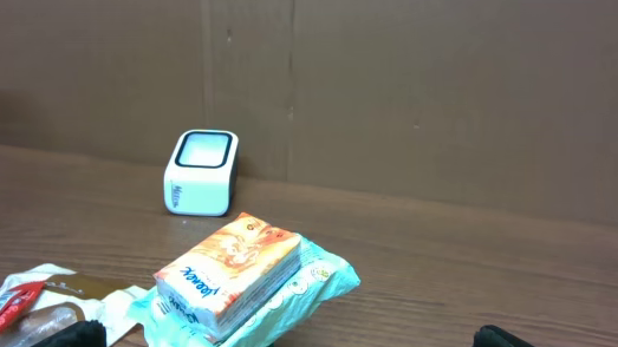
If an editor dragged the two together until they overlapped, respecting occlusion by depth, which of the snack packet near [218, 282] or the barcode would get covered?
the barcode
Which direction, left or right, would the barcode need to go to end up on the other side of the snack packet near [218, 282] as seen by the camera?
right
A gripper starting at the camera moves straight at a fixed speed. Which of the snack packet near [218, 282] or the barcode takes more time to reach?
the barcode
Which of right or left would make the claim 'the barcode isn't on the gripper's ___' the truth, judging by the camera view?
right
